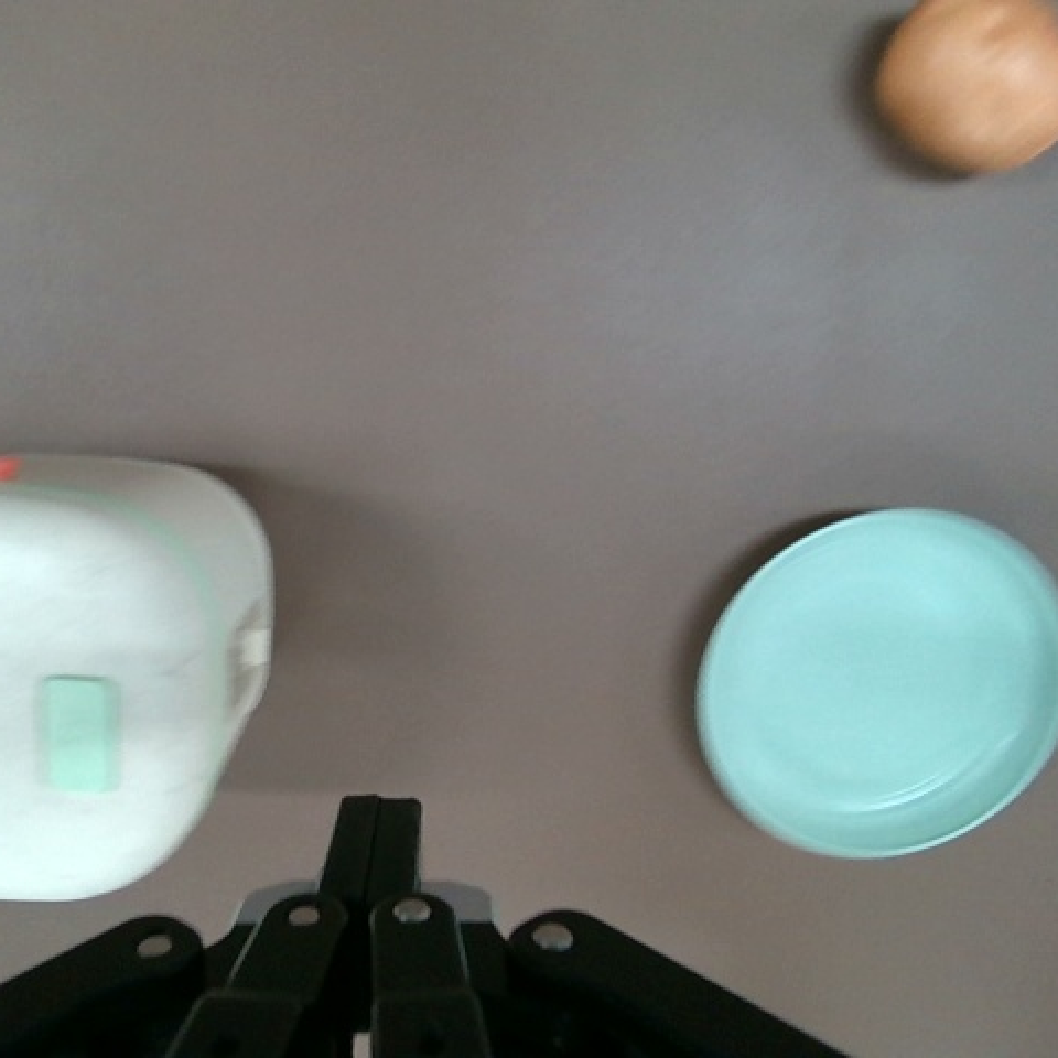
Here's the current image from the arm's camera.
Suppose the potato and a cup placed at the exact middle of the image trade positions. Which way does the cup travel, right or left?
Answer:
right
Suppose the picture is rotated 270 degrees counterclockwise. Is the potato then in the top or bottom half?
Answer:
bottom
